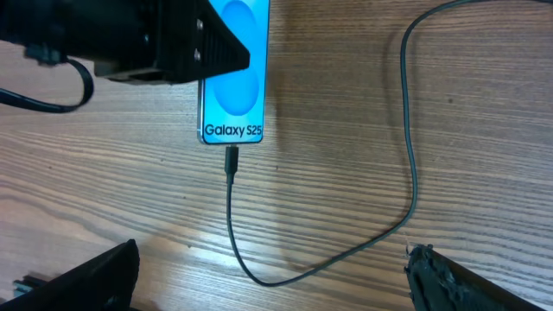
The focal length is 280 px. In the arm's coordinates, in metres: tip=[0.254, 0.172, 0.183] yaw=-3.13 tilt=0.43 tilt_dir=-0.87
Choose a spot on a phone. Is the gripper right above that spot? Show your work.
Phone: at (231, 92)
Going straight down, the gripper lands at: (330, 171)
Error right in the image ~ -0.076 m
Error up in the image ~ 0.073 m
Image right, in the arm's axes = (cos(yaw), sin(yaw)) = (cos(-3.13), sin(-3.13)) = (-1.000, -0.012)
Image up, in the arm's axes = (-sin(yaw), cos(yaw)) = (0.012, -1.000)
Move = error right * image right + error up * image up = -0.076 * (-1.000, -0.012) + 0.073 * (0.012, -1.000) = (0.077, -0.072) m
New position = tip + move = (0.254, 0.172) + (0.077, -0.072) = (0.331, 0.100) m
Distance to move = sqrt(0.077**2 + (-0.072)**2) = 0.105 m
Lined up (within 0.02 m)? 0.105 >= 0.02, so no
